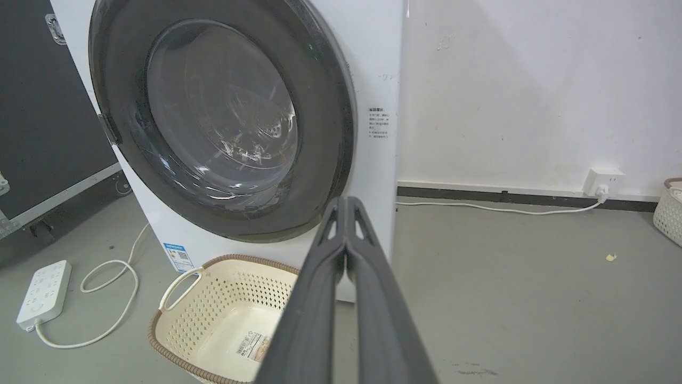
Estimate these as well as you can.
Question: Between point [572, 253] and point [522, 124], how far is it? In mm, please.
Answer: 419 millimetres

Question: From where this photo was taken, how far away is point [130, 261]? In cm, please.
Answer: 85.6 centimetres

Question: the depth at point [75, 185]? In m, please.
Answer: 1.003 metres

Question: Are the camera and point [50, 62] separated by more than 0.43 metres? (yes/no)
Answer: yes

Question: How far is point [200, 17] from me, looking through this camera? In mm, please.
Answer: 379 millimetres

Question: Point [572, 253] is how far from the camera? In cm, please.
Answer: 75.1 centimetres

